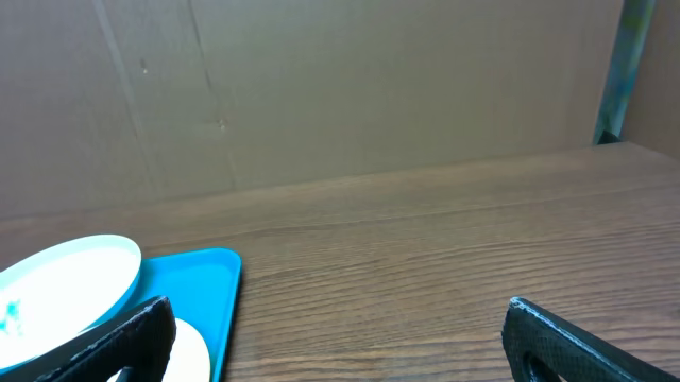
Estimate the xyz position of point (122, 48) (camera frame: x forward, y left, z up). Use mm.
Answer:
(545, 342, 226)

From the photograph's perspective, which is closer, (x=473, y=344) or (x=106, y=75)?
(x=473, y=344)

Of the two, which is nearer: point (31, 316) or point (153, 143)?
point (31, 316)

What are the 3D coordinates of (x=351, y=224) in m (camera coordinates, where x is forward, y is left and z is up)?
(0.490, -0.020, -0.049)

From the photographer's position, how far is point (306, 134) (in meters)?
0.612

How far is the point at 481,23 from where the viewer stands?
0.541 meters

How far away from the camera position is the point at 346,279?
1.271 ft

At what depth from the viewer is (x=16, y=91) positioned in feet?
1.864

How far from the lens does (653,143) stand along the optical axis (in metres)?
0.579

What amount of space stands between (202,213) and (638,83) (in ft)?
2.536

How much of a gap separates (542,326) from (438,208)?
1.431 feet

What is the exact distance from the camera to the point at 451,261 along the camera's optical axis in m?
0.394

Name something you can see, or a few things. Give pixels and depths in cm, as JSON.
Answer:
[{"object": "cardboard wall", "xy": [319, 96], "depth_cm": 58.4}, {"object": "pale blue plate", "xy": [64, 278], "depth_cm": 42.7}]

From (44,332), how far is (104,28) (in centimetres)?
44.2

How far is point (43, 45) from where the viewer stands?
21.23 inches

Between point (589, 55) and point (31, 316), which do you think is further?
point (589, 55)

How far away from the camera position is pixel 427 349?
0.965ft

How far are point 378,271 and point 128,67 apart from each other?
0.513m
